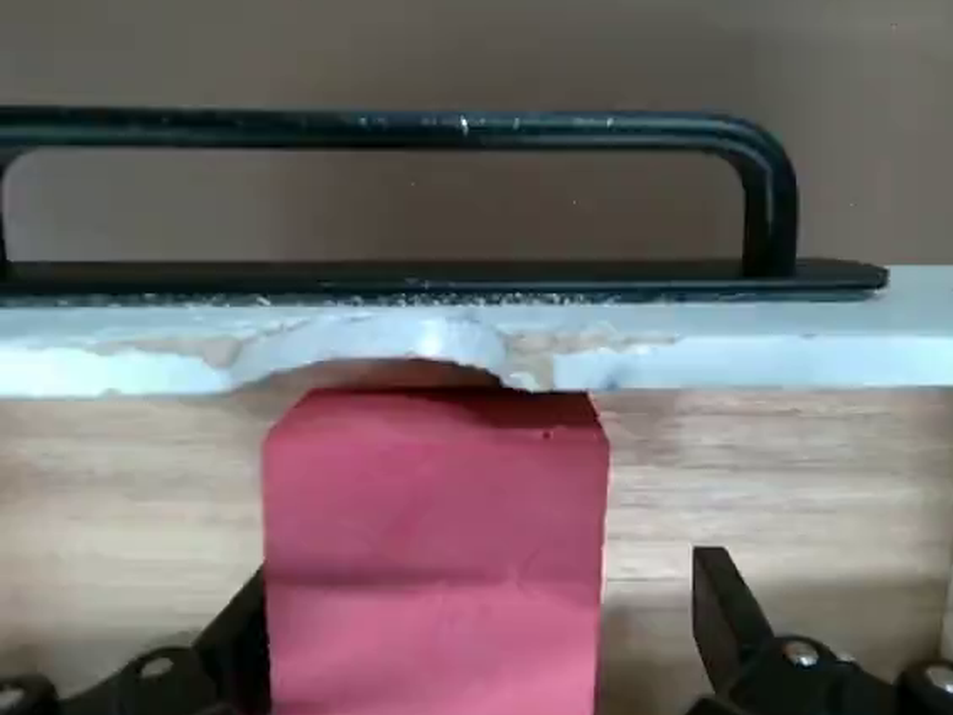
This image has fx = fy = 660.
How far is the red bag at column 434, row 547 from the end effector fingertips, in m? Leave out the unit.

0.049

